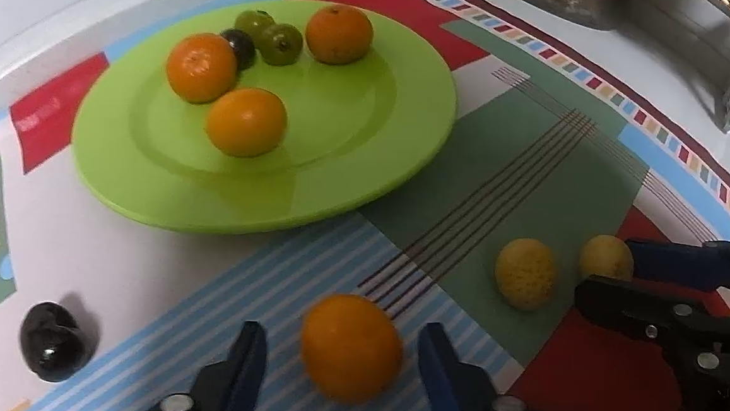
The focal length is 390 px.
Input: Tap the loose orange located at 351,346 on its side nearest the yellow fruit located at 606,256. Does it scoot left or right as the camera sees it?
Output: left
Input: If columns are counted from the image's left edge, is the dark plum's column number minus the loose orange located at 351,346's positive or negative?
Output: negative
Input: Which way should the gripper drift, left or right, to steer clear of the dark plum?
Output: right
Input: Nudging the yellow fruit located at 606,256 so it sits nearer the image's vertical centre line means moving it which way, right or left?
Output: left
